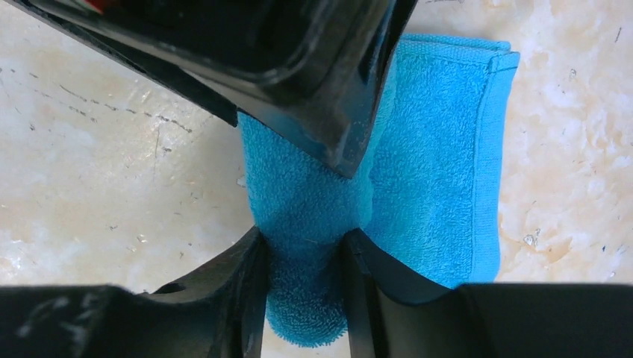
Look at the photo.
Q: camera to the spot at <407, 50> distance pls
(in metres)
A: 0.130 m
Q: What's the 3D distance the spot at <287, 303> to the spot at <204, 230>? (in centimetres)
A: 5.2 cm
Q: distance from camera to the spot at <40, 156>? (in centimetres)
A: 12.5 cm
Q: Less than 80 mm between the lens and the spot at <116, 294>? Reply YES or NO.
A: YES
